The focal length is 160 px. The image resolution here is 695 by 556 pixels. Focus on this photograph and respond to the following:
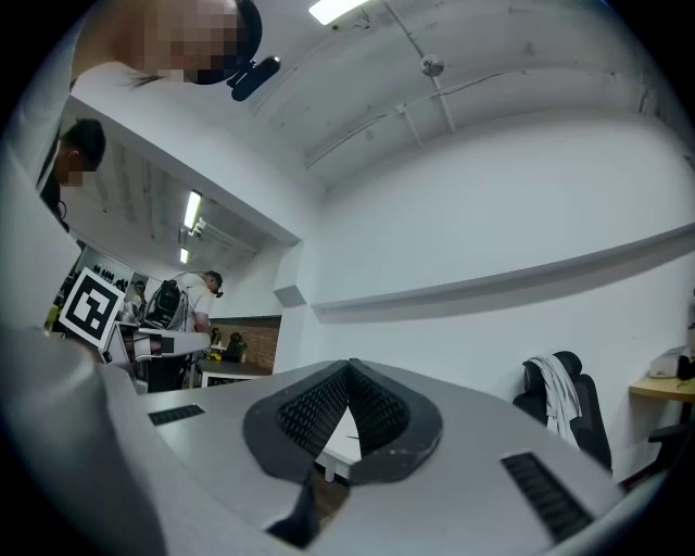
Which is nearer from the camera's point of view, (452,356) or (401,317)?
(452,356)

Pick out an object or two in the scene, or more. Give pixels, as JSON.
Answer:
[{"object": "table", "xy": [341, 439]}]

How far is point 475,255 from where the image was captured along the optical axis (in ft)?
2.544

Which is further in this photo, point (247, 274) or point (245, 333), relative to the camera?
point (247, 274)

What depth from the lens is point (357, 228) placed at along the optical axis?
4.825ft

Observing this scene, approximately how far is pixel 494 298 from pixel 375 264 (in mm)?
806

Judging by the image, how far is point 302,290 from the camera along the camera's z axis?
1437 mm

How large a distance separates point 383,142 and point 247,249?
337.7 centimetres

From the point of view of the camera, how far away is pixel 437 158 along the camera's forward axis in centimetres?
120.5

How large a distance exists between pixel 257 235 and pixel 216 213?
101.3 cm

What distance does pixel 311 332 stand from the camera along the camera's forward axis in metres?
1.401

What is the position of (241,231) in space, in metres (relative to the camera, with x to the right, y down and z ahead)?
(-2.407, -1.052, 3.257)

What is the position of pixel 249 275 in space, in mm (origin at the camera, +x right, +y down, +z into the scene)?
(-2065, -65, 3124)

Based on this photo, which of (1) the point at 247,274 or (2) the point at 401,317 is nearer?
(2) the point at 401,317

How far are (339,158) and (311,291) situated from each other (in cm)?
163.6

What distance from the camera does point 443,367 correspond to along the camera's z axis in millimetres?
801

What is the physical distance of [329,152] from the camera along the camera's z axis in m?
1.677

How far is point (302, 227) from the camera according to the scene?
1717mm
